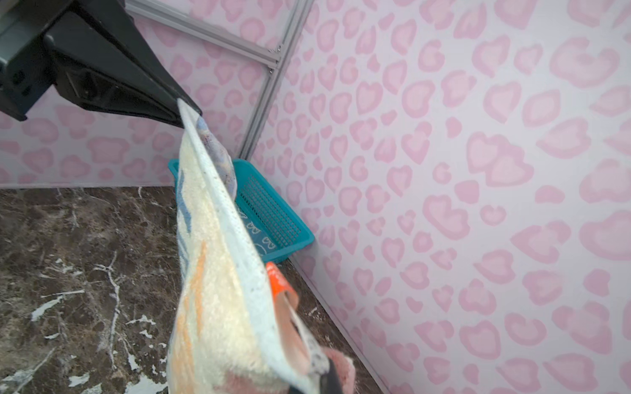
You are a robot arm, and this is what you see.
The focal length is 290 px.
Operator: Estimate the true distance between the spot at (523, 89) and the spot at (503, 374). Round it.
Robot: I'd say 48 centimeters.
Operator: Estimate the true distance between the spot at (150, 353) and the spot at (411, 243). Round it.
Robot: I'd say 54 centimeters.
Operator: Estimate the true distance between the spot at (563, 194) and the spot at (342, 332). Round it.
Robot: I'd say 52 centimeters.
